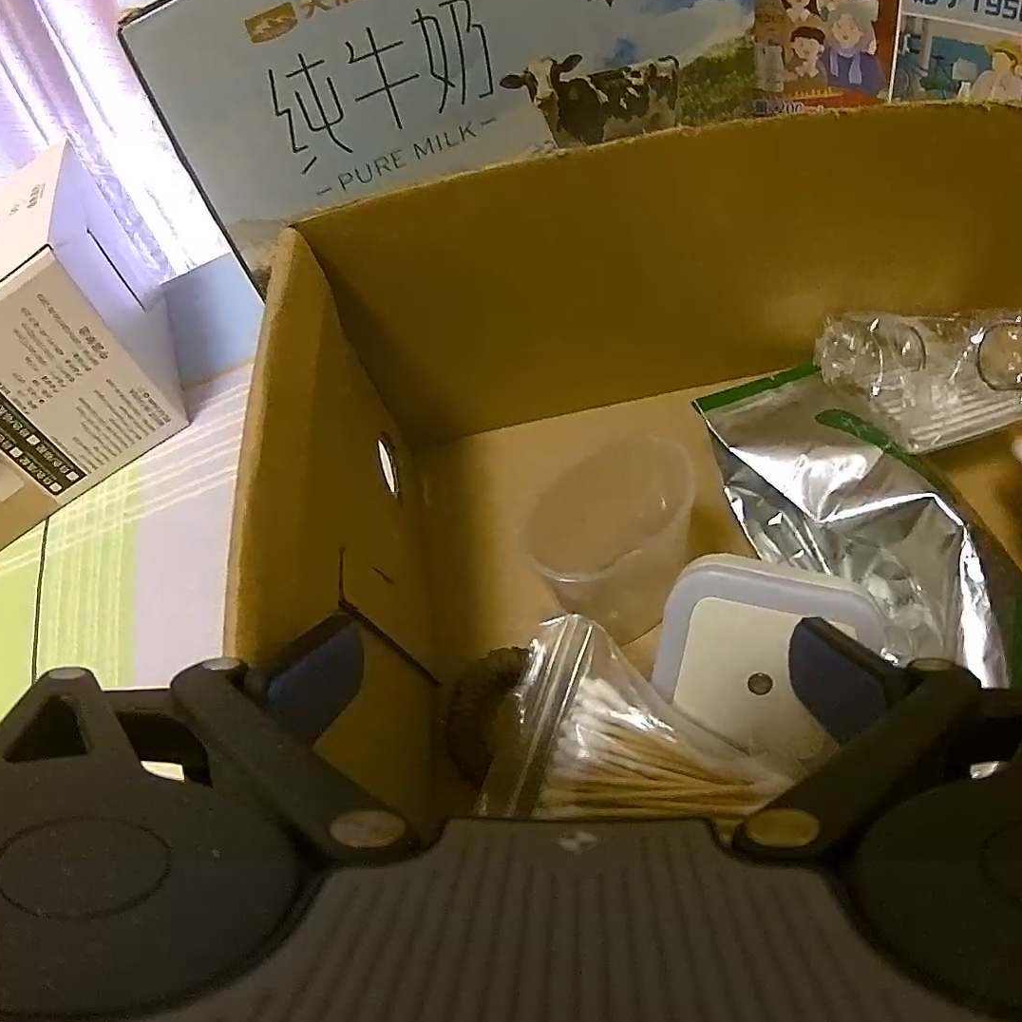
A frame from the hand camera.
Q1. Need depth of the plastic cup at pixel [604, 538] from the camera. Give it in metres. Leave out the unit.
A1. 0.197

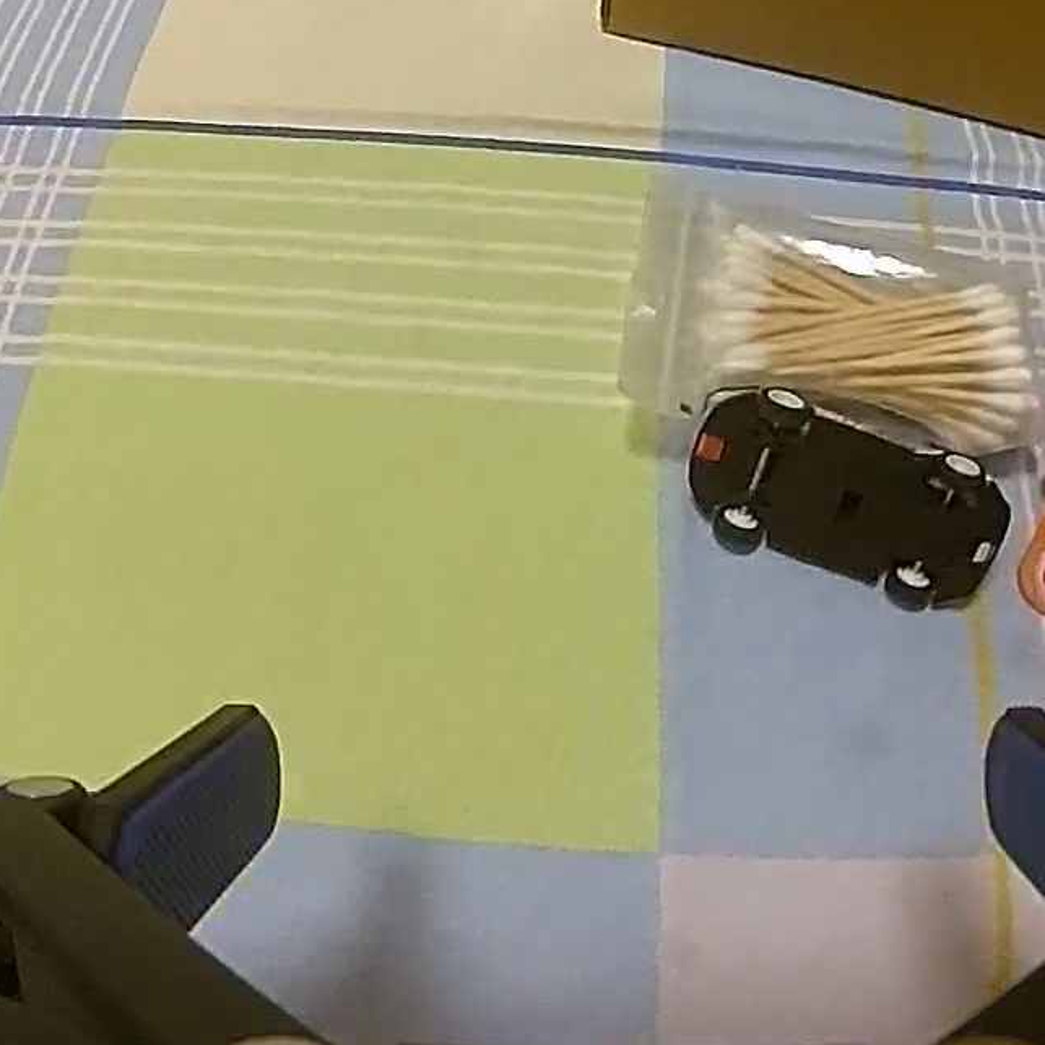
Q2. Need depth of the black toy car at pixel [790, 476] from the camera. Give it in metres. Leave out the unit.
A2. 0.245

